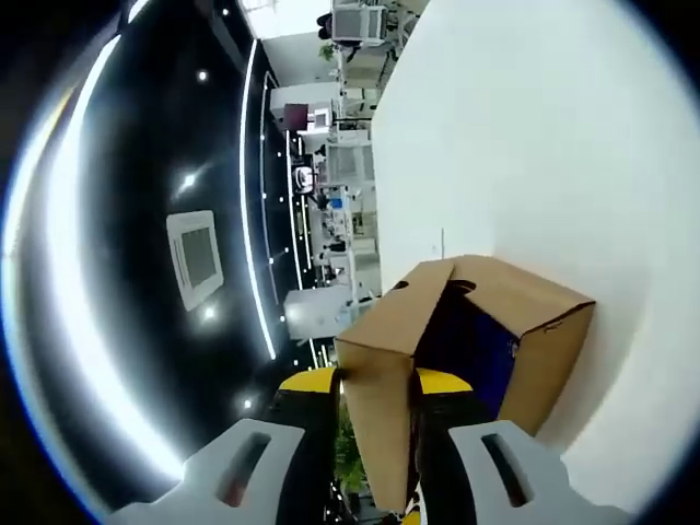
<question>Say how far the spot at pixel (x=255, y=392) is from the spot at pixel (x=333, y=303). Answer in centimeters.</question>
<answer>302.6 cm</answer>
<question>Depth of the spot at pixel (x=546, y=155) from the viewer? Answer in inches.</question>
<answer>5.3 in</answer>
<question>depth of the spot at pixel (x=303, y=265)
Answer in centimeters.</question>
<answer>599.8 cm</answer>
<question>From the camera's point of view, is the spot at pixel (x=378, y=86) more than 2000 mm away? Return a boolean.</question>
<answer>True</answer>
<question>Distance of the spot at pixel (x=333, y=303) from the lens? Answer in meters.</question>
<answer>5.649 m</answer>
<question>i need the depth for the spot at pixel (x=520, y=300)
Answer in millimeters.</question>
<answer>134 mm</answer>
